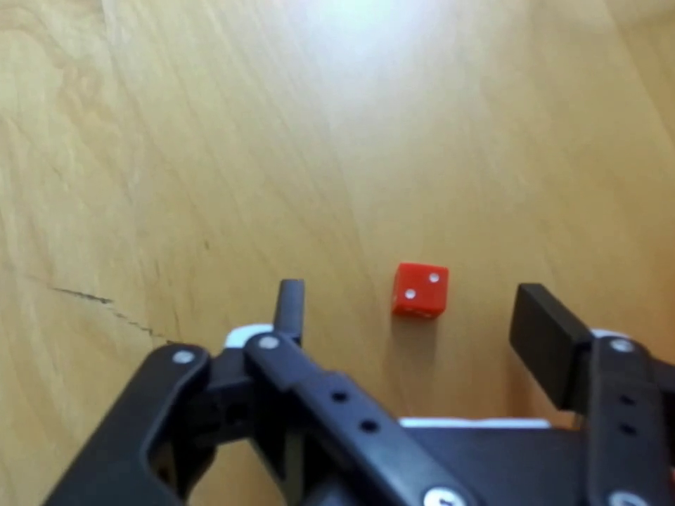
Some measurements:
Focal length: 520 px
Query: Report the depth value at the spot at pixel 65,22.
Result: ~20.8 centimeters
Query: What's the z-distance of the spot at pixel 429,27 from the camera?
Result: ~21.1 centimeters
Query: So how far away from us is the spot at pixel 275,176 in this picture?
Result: ~19.0 centimeters
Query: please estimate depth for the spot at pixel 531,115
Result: ~20.0 centimeters
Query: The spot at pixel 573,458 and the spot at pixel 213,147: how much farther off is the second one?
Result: ~10.4 centimeters
